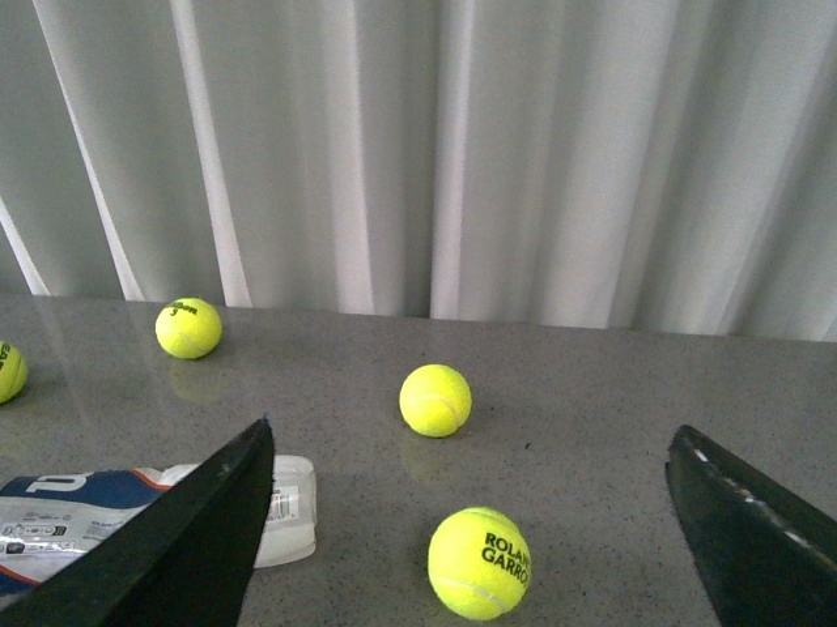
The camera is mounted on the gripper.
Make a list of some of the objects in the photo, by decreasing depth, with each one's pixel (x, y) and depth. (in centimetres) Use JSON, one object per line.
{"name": "yellow tennis ball", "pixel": [188, 328], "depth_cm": 57.3}
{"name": "yellow tennis ball", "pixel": [13, 365], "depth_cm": 52.4}
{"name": "yellow tennis ball", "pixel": [434, 400], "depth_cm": 46.9}
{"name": "white plastic bottle", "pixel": [47, 523], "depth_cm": 31.9}
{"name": "yellow tennis ball", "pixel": [480, 564], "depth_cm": 31.7}

